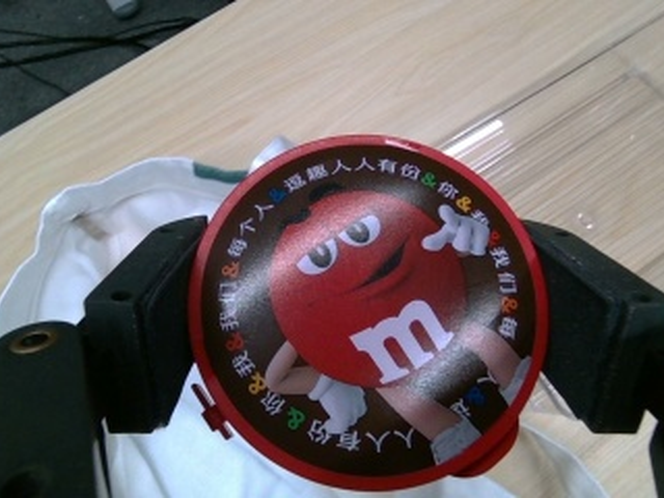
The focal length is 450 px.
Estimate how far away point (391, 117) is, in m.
0.361
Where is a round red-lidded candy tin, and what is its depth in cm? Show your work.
Pixel: (368, 297)
Edge pixels: (191, 312), (546, 312)
Apparent size = 546 − 191 = 355 px
True size ≈ 5.7 cm
Distance from the camera = focal length × true size ÷ apparent size = 450 × 5.7 ÷ 355 = 7.2 cm
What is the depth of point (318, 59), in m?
0.383
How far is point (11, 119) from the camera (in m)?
1.162
